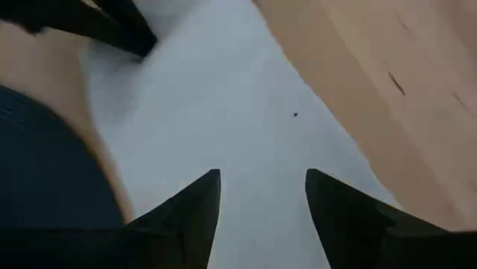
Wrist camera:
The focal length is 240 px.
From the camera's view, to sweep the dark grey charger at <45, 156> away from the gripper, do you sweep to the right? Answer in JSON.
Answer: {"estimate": "no"}
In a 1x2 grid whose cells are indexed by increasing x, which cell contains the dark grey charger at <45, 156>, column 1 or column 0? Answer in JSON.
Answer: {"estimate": "column 0"}
